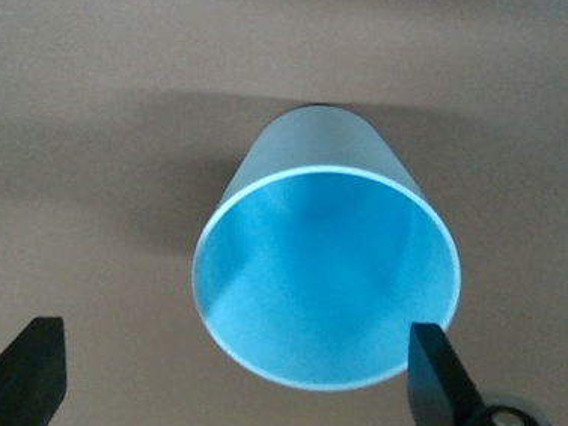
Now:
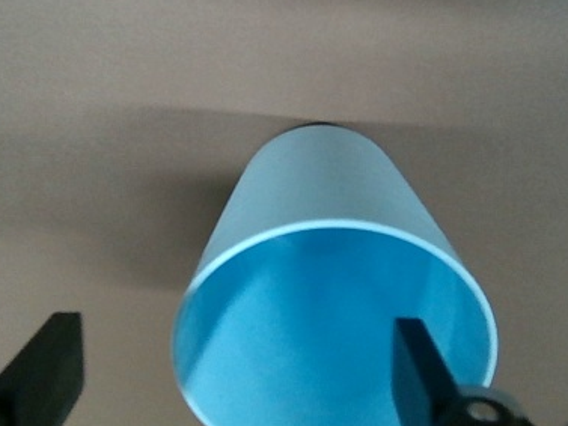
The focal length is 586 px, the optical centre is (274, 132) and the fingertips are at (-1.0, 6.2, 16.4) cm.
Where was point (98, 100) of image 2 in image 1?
[127, 85]
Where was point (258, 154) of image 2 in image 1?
[264, 131]
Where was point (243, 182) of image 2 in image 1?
[251, 151]
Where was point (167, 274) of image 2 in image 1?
[185, 242]
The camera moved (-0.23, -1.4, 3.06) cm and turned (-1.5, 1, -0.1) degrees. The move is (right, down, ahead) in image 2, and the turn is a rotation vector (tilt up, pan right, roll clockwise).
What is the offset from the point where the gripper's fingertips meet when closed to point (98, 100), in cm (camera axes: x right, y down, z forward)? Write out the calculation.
In image 1: (127, 85)
Lens distortion: small
Without the rotation = (127, 85) rotated by (1.5, -1, 0.1) degrees = (116, 69)
Parallax in y = 69 - 100 = -31 px
Pixels from centre = 69 - 132 = -63 px
Depth = (focal length * move down - pixels from centre * move ahead) / parallax = (586 * (-1.4) - (-63) * 3.06) / (-31) = (-820.4 - (-192.78)) / (-31) = -627.62 / (-31) = 20.2 cm
Right of the camera = (x - centre x) * depth / focal length = (98 - 274) * 20.2 / 586 = -6.1 cm
Down from the camera = (y - centre y) * depth / focal length = (100 - 132) * 20.2 / 586 = -1.1 cm
Offset = (right, down, depth) - fingertips = (-6.1, -1.1, 20.2) - (-1.0, 6.2, 16.4) = (-5.1, -7.3, 3.8) cm
Is that point where the fingertips would close? no
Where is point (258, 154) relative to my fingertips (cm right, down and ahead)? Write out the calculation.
In image 1: (264, 131)
Lens distortion: small
Without the rotation = (264, 131) rotated by (1.5, -1, 0.1) degrees = (254, 116)
Parallax in y = 116 - 154 = -38 px
Pixels from centre = 116 - 132 = -16 px
Depth = (focal length * move down - pixels from centre * move ahead) / parallax = (586 * (-1.4) - (-16) * 3.06) / (-38) = (-820.4 - (-48.96)) / (-38) = -771.44 / (-38) = 20.3 cm
Right of the camera = (x - centre x) * depth / focal length = (258 - 274) * 20.3 / 586 = -0.6 cm
Down from the camera = (y - centre y) * depth / focal length = (154 - 132) * 20.3 / 586 = 0.8 cm
Offset = (right, down, depth) - fingertips = (-0.6, 0.8, 20.3) - (-1.0, 6.2, 16.4) = (0.4, -5.4, 3.9) cm
Is that point where the fingertips would close? no
